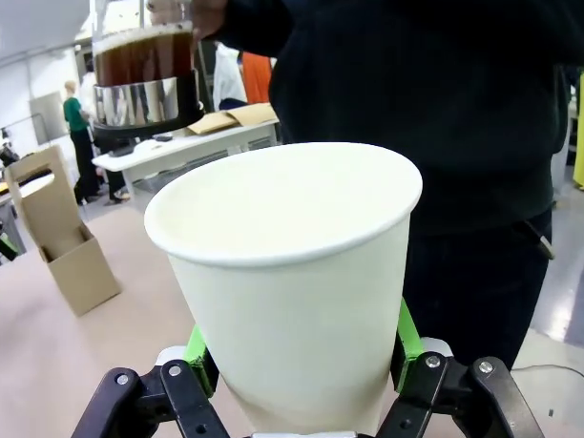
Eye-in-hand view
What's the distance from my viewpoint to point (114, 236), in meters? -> 0.655 meters
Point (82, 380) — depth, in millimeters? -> 300 millimeters
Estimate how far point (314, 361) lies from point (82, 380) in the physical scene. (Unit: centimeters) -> 34.7 centimeters
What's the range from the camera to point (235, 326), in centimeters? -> 7.8 centimeters
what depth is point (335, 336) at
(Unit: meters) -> 0.079 meters
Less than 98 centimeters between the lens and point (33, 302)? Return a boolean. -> true
